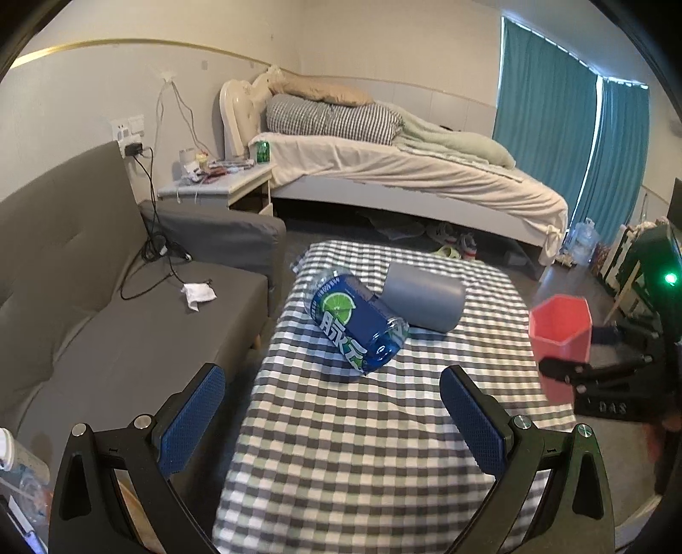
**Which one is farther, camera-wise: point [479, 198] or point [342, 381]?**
point [479, 198]

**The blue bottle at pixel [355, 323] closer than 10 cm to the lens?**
no

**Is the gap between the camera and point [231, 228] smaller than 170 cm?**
yes

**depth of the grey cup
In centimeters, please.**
29.1 cm

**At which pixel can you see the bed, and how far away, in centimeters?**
[405, 180], 124.0 cm

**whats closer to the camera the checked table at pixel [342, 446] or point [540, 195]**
the checked table at pixel [342, 446]

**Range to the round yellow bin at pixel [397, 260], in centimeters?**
I don't see any round yellow bin in this image.

